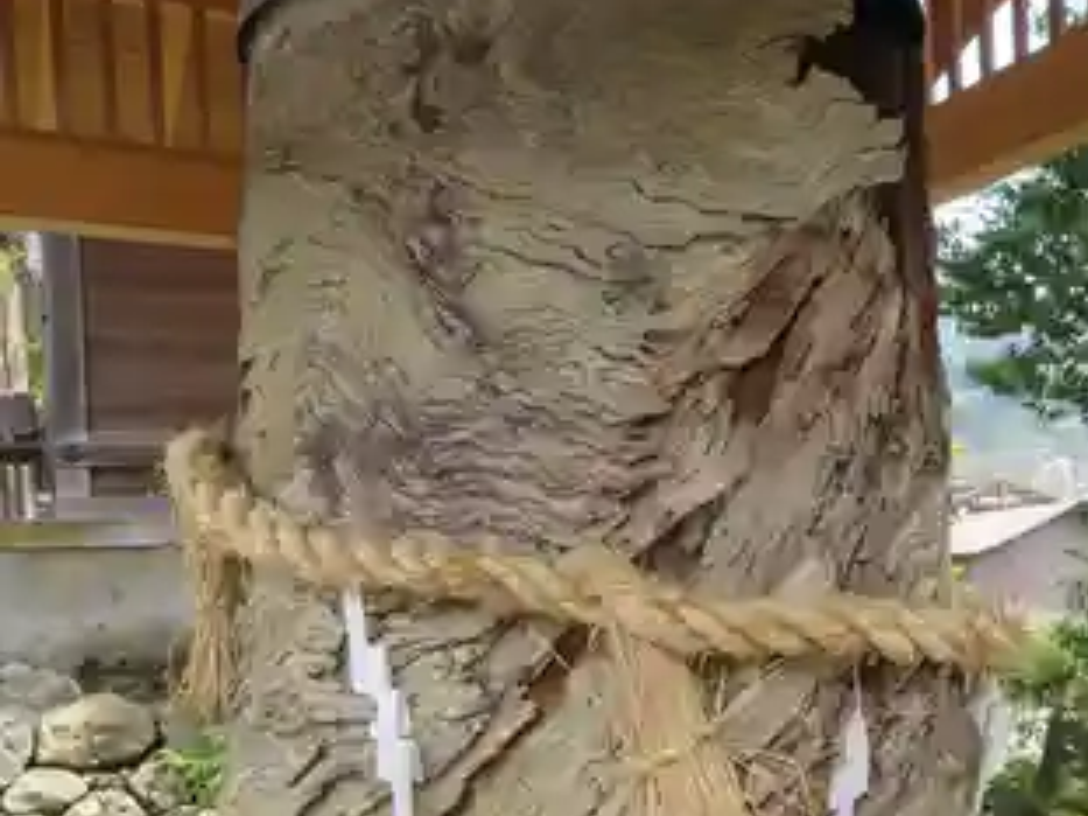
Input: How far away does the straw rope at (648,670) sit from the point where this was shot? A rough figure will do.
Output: 326 centimeters
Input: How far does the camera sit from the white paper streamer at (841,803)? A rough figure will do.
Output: 341 centimeters
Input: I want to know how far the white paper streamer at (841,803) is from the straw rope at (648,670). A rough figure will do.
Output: 37 centimeters
